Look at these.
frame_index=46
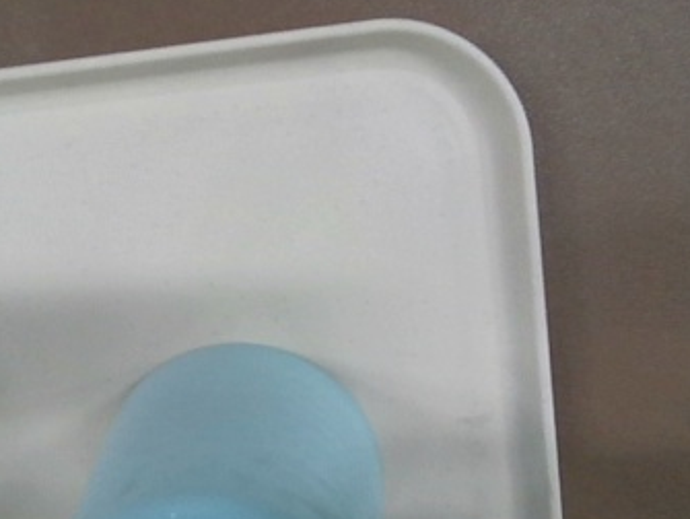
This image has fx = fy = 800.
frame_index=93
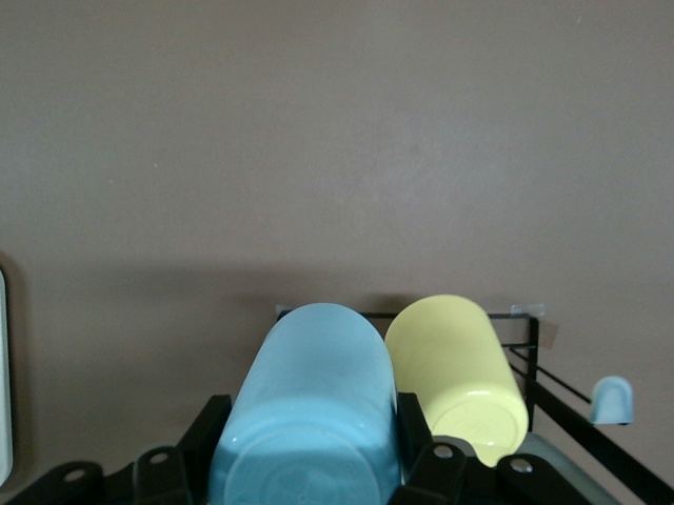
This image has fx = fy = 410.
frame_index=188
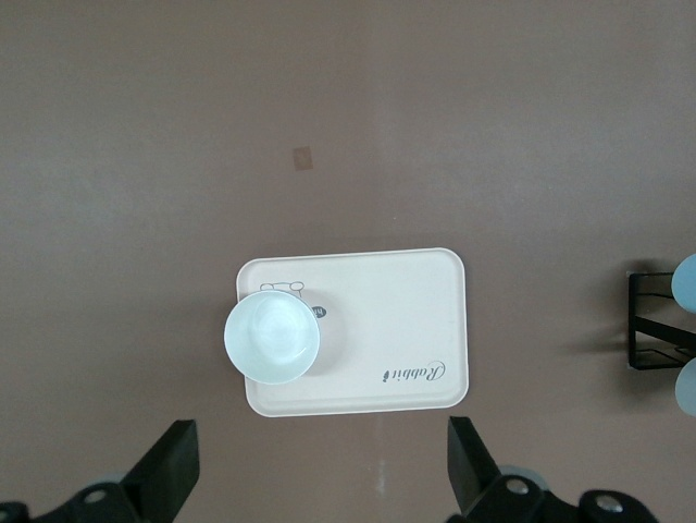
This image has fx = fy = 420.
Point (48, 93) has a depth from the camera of 22.1 inches.
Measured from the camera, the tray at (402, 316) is 22.6 inches away.
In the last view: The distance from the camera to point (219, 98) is 21.9 inches.
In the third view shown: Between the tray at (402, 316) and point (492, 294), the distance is 5.0 inches.
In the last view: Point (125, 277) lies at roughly 22.9 inches from the camera.
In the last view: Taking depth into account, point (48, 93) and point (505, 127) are 24.0 inches apart.
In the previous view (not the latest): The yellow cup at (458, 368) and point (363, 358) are 3.1 inches apart.
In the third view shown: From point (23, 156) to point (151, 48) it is 9.0 inches.
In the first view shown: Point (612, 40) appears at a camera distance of 8.2 inches.
